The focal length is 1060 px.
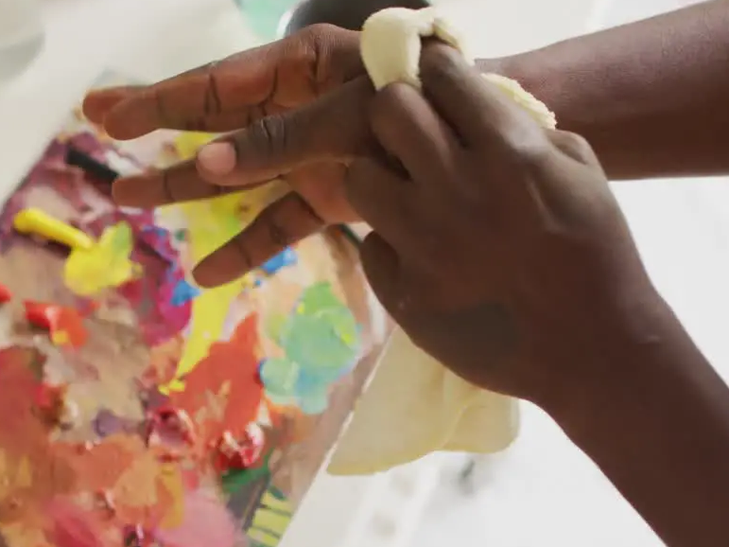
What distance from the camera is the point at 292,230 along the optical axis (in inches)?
23.5

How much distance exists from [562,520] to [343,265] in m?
0.48

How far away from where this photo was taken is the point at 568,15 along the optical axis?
77 cm

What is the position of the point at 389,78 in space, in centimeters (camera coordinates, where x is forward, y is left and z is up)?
(45, -1, 8)

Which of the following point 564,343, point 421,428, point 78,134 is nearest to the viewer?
point 564,343

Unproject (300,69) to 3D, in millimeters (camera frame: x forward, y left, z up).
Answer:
(552, 34, 106)

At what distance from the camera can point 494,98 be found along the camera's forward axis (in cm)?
43

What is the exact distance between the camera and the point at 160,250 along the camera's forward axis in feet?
2.15

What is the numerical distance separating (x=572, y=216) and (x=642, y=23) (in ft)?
0.70

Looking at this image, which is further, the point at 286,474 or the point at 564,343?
the point at 286,474

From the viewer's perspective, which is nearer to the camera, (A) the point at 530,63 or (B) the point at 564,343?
(B) the point at 564,343

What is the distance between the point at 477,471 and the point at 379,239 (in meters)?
0.61

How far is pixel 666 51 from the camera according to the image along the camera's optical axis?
56 centimetres

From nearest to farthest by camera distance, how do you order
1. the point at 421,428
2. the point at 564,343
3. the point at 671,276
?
1. the point at 564,343
2. the point at 421,428
3. the point at 671,276

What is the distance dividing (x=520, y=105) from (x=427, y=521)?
2.08 ft

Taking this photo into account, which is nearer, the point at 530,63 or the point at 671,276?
the point at 530,63

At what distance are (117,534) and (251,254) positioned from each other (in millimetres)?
166

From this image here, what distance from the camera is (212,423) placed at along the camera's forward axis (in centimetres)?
59

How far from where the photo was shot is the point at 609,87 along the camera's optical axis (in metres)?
0.56

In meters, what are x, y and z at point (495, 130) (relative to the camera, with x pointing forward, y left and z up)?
(0.42, -0.05, 0.06)

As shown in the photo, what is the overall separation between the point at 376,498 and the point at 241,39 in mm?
347

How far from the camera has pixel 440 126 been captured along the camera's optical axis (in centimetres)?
43

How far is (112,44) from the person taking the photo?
29.2 inches
